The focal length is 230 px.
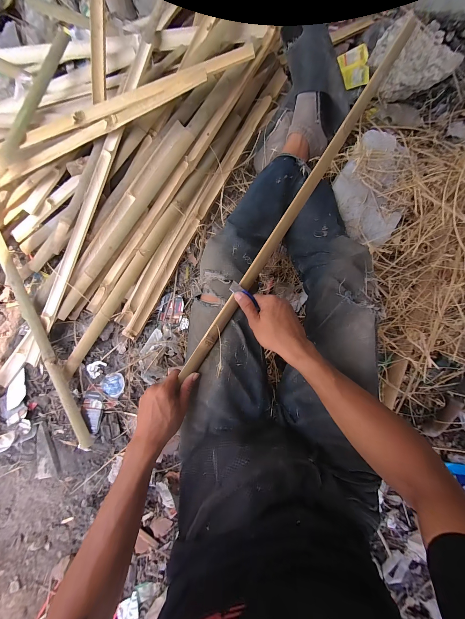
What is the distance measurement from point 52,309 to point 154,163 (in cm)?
50.2

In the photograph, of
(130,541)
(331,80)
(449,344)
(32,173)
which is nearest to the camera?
(130,541)

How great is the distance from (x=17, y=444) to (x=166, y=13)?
1256mm

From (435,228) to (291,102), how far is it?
0.499 m

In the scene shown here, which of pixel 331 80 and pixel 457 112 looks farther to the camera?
pixel 457 112

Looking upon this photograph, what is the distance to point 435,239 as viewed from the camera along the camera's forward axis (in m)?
0.599

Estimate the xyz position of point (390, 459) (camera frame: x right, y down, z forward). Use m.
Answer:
(0.214, 0.203, 0.316)

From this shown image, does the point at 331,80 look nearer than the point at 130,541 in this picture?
No

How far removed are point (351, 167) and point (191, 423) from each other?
0.733 m

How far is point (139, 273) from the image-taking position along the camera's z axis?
2.248 feet

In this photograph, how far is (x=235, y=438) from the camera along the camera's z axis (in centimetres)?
37.5

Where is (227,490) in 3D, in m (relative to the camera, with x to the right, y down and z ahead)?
(-0.008, 0.261, 0.337)

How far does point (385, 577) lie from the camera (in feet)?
2.009

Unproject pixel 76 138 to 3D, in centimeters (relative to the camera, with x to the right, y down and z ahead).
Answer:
(-41.0, -45.2, 61.7)

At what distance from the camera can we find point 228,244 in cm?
46.3

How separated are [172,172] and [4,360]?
74.4 centimetres

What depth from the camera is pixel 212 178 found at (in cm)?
68.5

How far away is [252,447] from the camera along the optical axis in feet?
1.159

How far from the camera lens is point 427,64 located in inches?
25.97

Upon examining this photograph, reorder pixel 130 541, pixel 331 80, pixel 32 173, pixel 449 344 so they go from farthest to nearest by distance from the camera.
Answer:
pixel 32 173
pixel 449 344
pixel 331 80
pixel 130 541

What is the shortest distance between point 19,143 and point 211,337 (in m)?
0.762

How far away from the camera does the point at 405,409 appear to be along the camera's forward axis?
2.164 ft

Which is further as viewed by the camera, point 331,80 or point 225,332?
point 331,80
